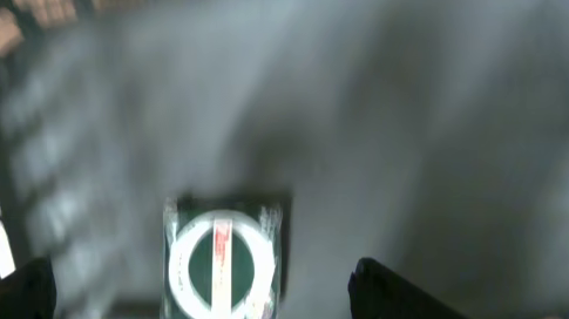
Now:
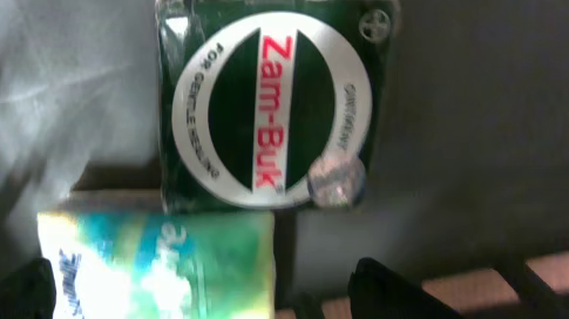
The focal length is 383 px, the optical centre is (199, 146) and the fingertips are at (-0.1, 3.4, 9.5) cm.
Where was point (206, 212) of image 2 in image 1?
out of view
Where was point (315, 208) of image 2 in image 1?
out of view
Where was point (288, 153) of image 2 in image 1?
[231, 291]
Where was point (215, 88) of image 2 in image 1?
[192, 253]
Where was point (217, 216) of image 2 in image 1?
out of view
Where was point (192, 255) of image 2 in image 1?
out of view
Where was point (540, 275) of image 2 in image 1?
out of view
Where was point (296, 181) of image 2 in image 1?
[236, 308]
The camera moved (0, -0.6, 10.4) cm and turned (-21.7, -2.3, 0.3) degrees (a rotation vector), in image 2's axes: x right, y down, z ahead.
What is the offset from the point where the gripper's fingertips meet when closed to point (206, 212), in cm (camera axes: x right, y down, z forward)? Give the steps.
Same point in image 1: out of view, so can't triangulate
Depth by eye: about 11.6 cm
Right of the camera = (x - centre x) * depth / focal length = (206 - 199) * 11.6 / 383 = 0.2 cm
Down from the camera = (y - centre y) * depth / focal length = (212 - 146) * 11.6 / 383 = 2.0 cm
Offset = (right, down, depth) - fingertips = (0.2, 2.0, 11.6) - (-0.1, 3.4, 9.5) = (0.3, -1.4, 2.1) cm
Between the fingers? no
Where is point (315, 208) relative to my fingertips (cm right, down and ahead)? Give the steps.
Same point in image 1: out of view, so can't triangulate
Depth by eye: about 11.6 cm
Right of the camera = (x - centre x) * depth / focal length = (315 - 199) * 11.6 / 383 = 3.5 cm
Down from the camera = (y - centre y) * depth / focal length = (208 - 146) * 11.6 / 383 = 1.9 cm
Offset = (right, down, depth) - fingertips = (3.5, 1.9, 11.6) - (-0.1, 3.4, 9.5) = (3.6, -1.5, 2.1) cm
Between the fingers? no
